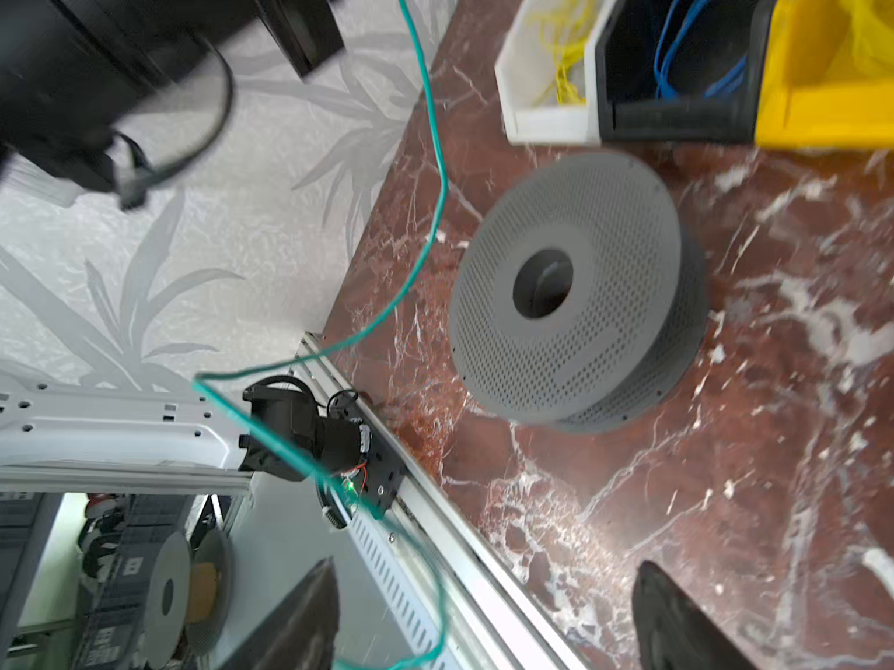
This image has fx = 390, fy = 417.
[request] Is the white bin at column 535, row 122 less than 30 inches from the gripper's fingertips? (Y/N)
[reply] Y.
[request] Tell me the sideways distance I'd have to cover to line up with the yellow bin at column 834, row 100. Use inches. Digits only. Positive means right.
[reply] 8.0
[request] How much up-down offset separates the yellow bin at column 834, row 100 from the TCP's approach line in the tool frame? Use inches. Digits only. Positive means down.
[reply] -4.2
[request] Lateral shift needed to align the end effector with the grey spool at column 578, row 314? Use inches. Digits only. Count right as positive.
[reply] 2.8
